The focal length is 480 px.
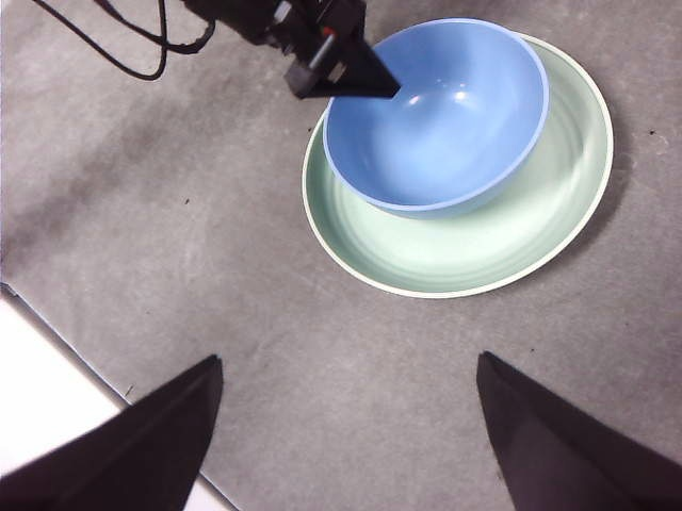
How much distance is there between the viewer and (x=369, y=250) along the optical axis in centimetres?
33.4

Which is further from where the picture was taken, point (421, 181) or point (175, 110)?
point (175, 110)

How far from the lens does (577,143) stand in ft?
1.006

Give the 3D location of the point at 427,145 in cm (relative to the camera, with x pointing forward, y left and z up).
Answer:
(34.7, -5.7, 7.9)

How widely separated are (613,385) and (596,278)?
6.1cm

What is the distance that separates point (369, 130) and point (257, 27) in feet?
0.349

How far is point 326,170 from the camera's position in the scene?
1.158ft

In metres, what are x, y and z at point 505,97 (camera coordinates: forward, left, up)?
(0.314, -0.102, 0.102)

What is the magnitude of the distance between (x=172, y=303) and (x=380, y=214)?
0.178 meters

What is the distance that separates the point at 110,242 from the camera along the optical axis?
1.383 feet

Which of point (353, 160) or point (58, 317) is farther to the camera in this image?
point (58, 317)

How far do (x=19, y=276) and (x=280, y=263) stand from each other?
0.269 m

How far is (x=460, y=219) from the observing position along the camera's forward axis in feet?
1.051

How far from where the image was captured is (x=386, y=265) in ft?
1.069

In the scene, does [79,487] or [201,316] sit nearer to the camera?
[79,487]

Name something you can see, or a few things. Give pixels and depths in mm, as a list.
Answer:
- blue bowl [437, 118]: 349 mm
- white strip [43, 427]: 371 mm

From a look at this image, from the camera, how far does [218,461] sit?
317mm

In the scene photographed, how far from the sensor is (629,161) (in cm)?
29.9
